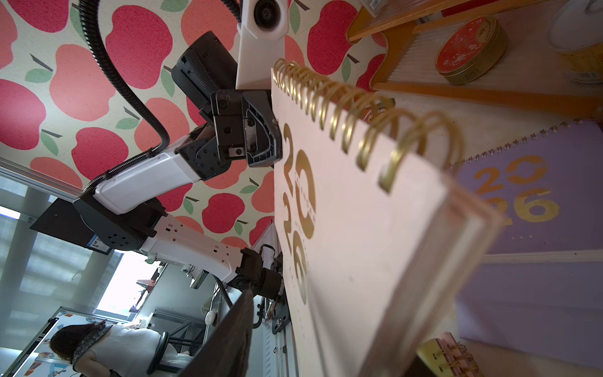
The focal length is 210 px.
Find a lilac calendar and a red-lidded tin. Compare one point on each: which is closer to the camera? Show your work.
Lilac calendar: at (539, 177), depth ≈ 24.3 cm
Red-lidded tin: at (472, 50), depth ≈ 35.5 cm
Comparison: 24.3 < 35.5
Closer: lilac calendar
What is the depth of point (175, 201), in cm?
78.1
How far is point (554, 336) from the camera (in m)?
0.187
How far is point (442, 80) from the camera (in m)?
0.430
